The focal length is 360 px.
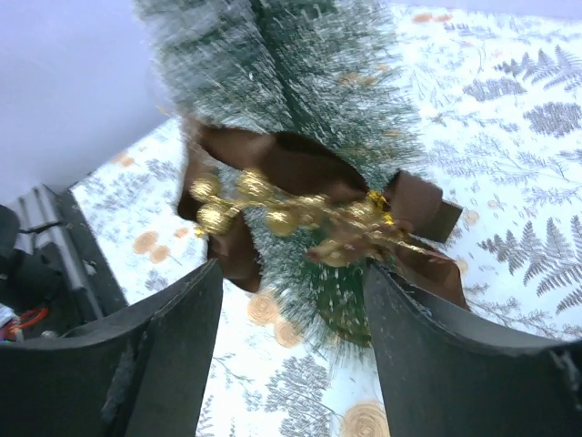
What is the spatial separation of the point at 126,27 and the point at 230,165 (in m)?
0.66

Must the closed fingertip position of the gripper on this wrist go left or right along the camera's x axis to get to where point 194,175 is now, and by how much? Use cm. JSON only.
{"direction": "left", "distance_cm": 4.0}

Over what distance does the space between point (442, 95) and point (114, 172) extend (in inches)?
21.42

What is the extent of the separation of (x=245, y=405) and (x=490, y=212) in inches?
11.51

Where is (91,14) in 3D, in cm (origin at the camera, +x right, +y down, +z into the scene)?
(-34.6, -35.5, 60.0)

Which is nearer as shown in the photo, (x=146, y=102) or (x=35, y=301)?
(x=35, y=301)

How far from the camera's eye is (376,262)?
0.445 ft

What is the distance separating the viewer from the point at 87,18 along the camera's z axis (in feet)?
1.97

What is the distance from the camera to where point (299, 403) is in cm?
29.1

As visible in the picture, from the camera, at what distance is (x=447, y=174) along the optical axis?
0.40 metres

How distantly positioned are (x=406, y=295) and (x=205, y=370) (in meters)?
0.07

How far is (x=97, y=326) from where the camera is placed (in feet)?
0.26

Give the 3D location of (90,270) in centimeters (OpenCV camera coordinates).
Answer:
(-27.6, 6.5, 47.9)

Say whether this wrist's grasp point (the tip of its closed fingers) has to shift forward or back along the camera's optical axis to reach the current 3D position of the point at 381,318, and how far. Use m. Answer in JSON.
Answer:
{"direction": "back", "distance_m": 0.029}

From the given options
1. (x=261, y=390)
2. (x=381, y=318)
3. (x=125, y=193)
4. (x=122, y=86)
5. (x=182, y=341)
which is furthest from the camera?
(x=122, y=86)

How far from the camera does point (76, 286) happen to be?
0.45 m

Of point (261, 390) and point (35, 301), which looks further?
point (35, 301)

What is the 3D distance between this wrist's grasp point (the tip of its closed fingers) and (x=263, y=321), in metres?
0.22

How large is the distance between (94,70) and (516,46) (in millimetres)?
697

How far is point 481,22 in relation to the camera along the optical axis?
0.57 m

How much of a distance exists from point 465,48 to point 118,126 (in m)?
0.64

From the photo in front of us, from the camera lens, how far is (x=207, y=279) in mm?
125

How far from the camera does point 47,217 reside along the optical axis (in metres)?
0.59

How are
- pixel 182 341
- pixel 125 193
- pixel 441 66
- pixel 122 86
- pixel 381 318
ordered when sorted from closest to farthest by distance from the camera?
1. pixel 182 341
2. pixel 381 318
3. pixel 441 66
4. pixel 125 193
5. pixel 122 86

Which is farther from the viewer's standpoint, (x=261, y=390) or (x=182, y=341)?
(x=261, y=390)

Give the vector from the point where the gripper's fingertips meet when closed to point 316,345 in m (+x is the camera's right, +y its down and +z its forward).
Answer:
(0.022, 0.091, 0.169)

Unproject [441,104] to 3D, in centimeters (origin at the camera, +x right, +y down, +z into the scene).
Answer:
(19.6, -15.8, 47.3)
